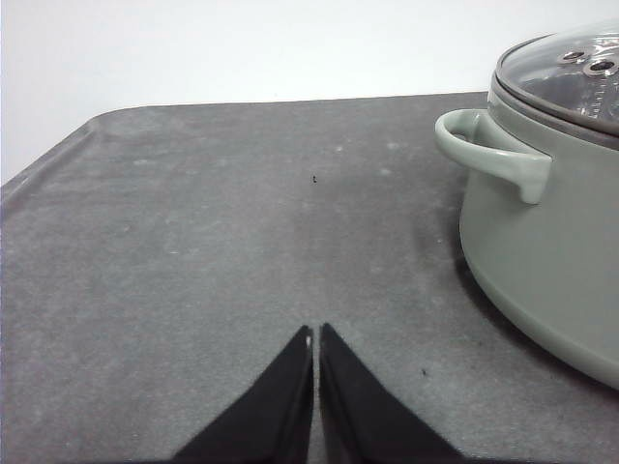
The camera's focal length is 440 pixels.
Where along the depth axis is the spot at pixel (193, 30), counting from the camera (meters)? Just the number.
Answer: 0.673
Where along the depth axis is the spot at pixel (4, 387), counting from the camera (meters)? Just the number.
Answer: 0.261
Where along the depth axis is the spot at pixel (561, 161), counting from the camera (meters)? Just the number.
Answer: 0.199
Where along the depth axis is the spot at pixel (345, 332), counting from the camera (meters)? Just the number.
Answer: 0.286
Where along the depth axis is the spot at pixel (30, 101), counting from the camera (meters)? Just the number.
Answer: 0.731
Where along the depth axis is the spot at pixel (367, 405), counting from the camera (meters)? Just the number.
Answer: 0.084
